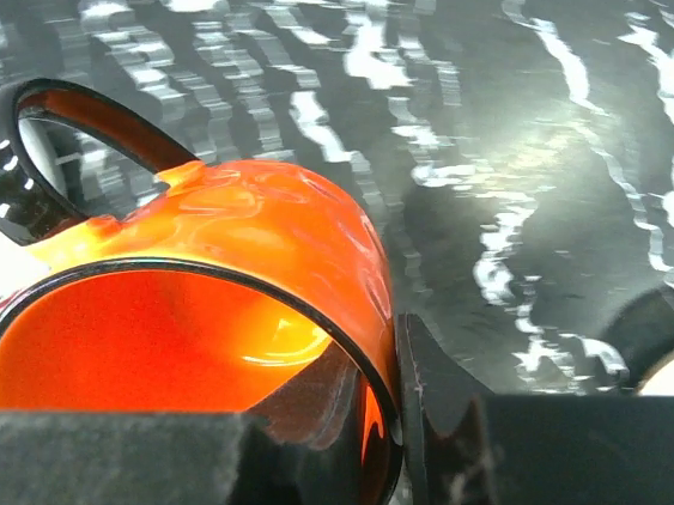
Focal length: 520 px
Under 30 centimeters from the camera, the tilted orange cup at <253, 233>? yep
Is the spot at pixel <232, 405> less than 10 centimeters out from the lens? nope
quick q: the spot at pixel <613, 13> under 37 centimeters from the cam? yep
